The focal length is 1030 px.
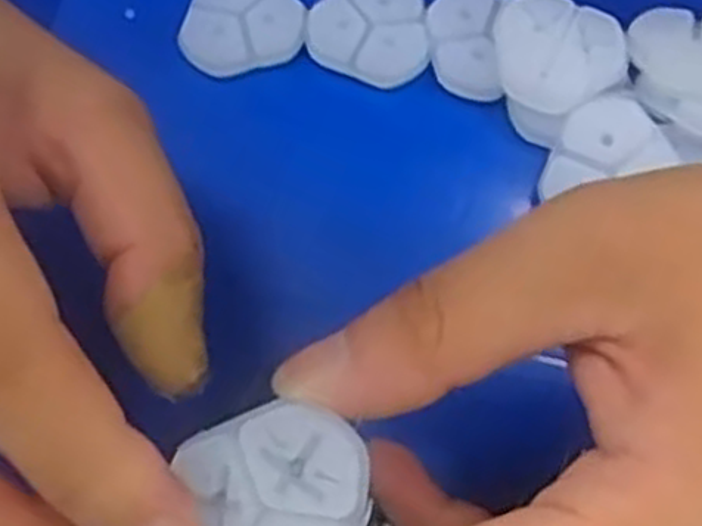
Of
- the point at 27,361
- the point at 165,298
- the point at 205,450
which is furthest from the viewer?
the point at 165,298

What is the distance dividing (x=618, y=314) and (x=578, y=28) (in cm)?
13.5

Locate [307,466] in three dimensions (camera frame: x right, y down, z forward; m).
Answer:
(-0.008, 0.035, 0.184)

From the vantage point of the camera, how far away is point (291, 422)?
0.607 ft

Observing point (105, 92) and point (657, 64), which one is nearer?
point (105, 92)

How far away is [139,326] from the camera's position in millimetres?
207

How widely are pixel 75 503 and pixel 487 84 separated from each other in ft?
0.575

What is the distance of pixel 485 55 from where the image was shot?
0.970 ft

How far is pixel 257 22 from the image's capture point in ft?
1.000

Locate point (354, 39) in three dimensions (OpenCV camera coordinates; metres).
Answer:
(0.001, -0.066, 0.302)

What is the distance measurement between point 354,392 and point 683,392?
0.055 m

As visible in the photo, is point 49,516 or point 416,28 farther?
point 416,28

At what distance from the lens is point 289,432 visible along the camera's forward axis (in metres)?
0.185

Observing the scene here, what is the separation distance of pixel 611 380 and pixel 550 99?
4.97 inches

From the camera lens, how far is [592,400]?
180 mm

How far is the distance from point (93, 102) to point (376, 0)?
4.57 inches

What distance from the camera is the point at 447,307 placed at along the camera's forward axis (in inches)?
7.21

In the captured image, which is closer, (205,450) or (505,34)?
(205,450)

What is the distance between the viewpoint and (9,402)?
16.5 cm

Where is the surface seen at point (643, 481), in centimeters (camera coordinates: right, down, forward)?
(4.5, 3.4, 16.3)

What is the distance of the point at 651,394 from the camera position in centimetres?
17.1

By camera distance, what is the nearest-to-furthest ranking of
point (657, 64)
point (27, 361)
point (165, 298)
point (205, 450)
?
point (27, 361) < point (205, 450) < point (165, 298) < point (657, 64)

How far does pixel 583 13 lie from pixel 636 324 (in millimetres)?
139
